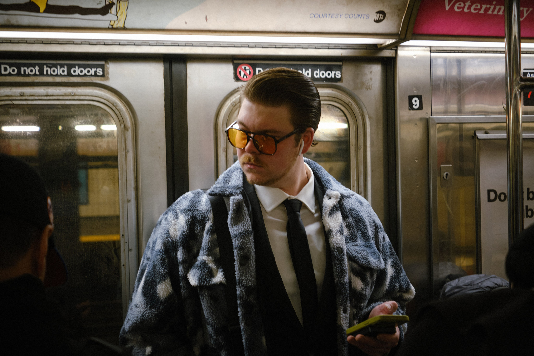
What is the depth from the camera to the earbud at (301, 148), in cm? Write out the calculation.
Edge pixels: (303, 139), (299, 155)
Actual span across the line of sight ≈ 3.8 cm
Apparent span = sqrt((303 - 299)^2 + (155 - 139)^2) = 16 px
Focal length ≈ 610 px
Distance from the camera = focal length * actual span / apparent span = 610 * 3.8 / 16 = 144.9 cm
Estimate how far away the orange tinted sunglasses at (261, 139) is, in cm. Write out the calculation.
Edge pixels: (225, 129), (288, 137)
Actual span across the line of sight ≈ 14.4 cm
Apparent span = sqrt((288 - 225)^2 + (137 - 129)^2) = 64 px
Distance from the camera = focal length * actual span / apparent span = 610 * 14.4 / 64 = 137.2 cm
